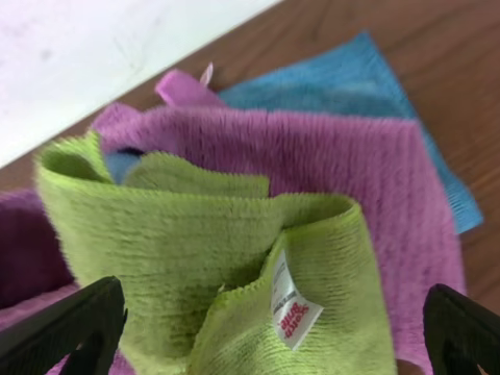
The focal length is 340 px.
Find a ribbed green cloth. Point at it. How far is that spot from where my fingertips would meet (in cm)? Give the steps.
Where the fingertips would meet: pixel (271, 310), depth ≈ 9.5 cm
Ribbed green cloth: pixel (183, 230), depth ≈ 12.0 cm
Forward = object depth - fingertip depth = 12.0 - 9.5 = 2.5 cm
Right of the fingertips ≈ -3.1 cm
Down from the fingertips ≈ -1.9 cm
Total distance = √(forward² + right² + down²) = √(2.5² + (-3.1)² + (-1.9)²) = 4.4 cm
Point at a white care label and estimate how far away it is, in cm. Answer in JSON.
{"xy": [297, 313], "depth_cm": 14.1}
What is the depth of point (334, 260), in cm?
14.0
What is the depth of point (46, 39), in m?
0.271
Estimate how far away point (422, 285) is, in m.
0.159
